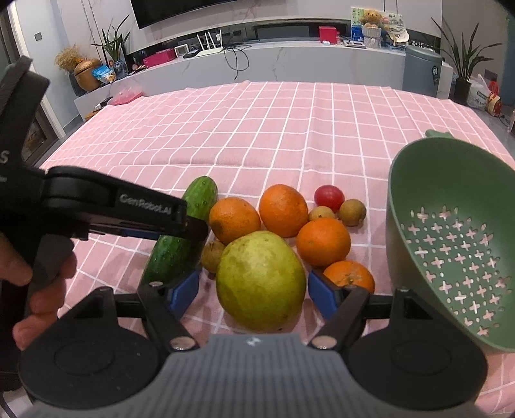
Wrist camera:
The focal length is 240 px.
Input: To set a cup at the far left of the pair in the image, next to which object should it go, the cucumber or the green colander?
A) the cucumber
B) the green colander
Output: A)
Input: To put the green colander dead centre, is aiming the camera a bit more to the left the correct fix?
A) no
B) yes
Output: A)
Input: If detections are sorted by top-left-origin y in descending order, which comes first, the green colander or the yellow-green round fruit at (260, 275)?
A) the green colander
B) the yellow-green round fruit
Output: B)
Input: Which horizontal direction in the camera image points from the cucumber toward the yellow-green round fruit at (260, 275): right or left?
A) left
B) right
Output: B)
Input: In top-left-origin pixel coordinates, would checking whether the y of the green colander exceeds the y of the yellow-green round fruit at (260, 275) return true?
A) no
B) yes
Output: A)
